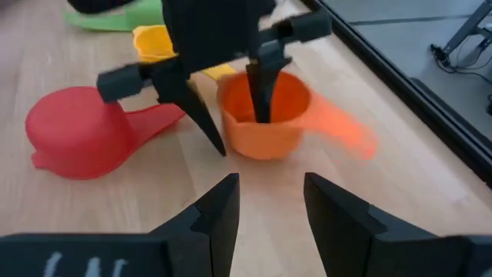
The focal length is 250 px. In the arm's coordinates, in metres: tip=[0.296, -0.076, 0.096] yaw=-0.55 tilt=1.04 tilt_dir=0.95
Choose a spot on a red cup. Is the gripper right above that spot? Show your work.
Red cup: pixel (86, 135)
Spot straight below the gripper: (243, 250)
Gap right in the image: about -0.127 m
Gap up in the image: about 0.067 m
Image right, in the arm's axes = (cos(yaw), sin(yaw)) = (cos(-0.55), sin(-0.55)) = (0.853, -0.523)
Image up, in the arm's axes = (-sin(yaw), cos(yaw)) = (0.523, 0.853)
Move = gap right * image right + gap up * image up = -0.127 * (0.853, -0.523) + 0.067 * (0.523, 0.853) = (-0.073, 0.124) m
New position = tip + move = (0.296, -0.076) + (-0.073, 0.124) = (0.223, 0.048) m
Length of the move = sqrt((-0.073)^2 + 0.124^2) = 0.144 m
Lined up (within 0.02 m)? 0.144 >= 0.02, so no
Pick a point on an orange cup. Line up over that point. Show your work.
Orange cup: pixel (303, 111)
Spot straight below the gripper: (243, 250)
Gap right in the image: about 0.046 m
Gap up in the image: about 0.105 m
Image right, in the arm's axes = (cos(yaw), sin(yaw)) = (cos(-0.55), sin(-0.55)) = (0.853, -0.523)
Image up, in the arm's axes = (-sin(yaw), cos(yaw)) = (0.523, 0.853)
Move = gap right * image right + gap up * image up = 0.046 * (0.853, -0.523) + 0.105 * (0.523, 0.853) = (0.094, 0.066) m
New position = tip + move = (0.296, -0.076) + (0.094, 0.066) = (0.390, -0.010) m
Length of the move = sqrt(0.094^2 + 0.066^2) = 0.115 m
Lined up before the move (within 0.02 m)? 0.115 >= 0.02, so no
